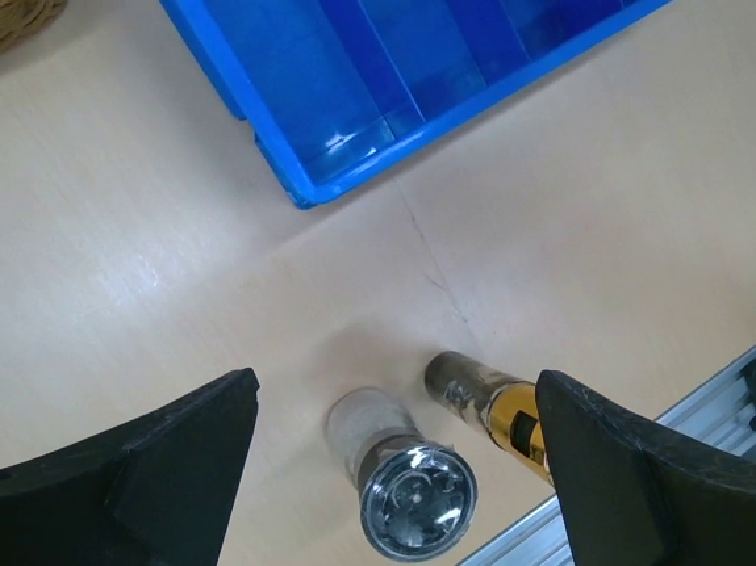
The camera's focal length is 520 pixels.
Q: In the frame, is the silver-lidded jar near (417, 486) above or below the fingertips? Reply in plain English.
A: The silver-lidded jar near (417, 486) appears below the fingertips in the frame.
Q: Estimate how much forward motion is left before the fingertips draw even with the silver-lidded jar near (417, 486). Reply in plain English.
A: The fingertips would draw even with the silver-lidded jar near (417, 486) after a forward move of 1.7 cm.
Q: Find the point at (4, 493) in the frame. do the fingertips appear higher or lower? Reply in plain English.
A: The fingertips are higher in the frame.
